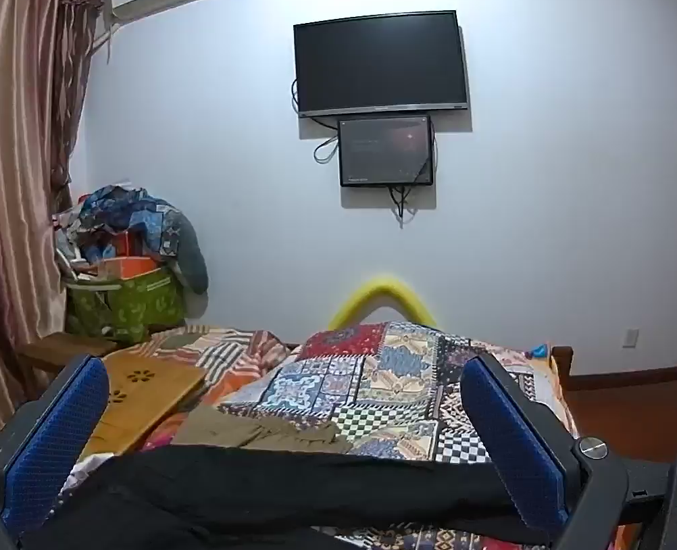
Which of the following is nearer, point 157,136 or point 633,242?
point 633,242

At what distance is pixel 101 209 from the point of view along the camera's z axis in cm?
179.8

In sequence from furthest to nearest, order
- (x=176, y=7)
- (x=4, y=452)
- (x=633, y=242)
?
(x=176, y=7), (x=633, y=242), (x=4, y=452)

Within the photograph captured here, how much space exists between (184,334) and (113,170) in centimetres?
124.7

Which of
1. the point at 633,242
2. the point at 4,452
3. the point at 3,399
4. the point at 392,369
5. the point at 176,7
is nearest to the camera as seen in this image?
the point at 4,452

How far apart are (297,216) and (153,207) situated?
68.7 cm

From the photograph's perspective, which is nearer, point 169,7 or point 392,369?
point 392,369

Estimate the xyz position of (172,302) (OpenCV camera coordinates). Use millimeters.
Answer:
(-826, 146, 1976)

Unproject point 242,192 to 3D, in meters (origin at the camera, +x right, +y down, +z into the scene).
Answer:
(-0.458, -0.395, 1.931)

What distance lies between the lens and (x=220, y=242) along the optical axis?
2009 millimetres

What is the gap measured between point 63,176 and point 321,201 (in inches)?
57.46

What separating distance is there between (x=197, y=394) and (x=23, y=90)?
175.0cm

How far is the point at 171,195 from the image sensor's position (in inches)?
79.16

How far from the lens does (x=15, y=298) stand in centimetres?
146.2

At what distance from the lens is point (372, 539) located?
469mm

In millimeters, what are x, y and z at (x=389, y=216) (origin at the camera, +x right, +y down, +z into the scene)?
(226, -254, 1817)

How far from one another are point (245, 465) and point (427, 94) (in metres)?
1.525

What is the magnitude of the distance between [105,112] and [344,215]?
1523 mm

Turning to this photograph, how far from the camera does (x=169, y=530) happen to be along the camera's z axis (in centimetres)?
43.4

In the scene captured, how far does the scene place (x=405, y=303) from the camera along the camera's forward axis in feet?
6.135

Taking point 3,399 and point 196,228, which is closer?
point 3,399

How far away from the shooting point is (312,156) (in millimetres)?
1826

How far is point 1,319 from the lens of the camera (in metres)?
1.389
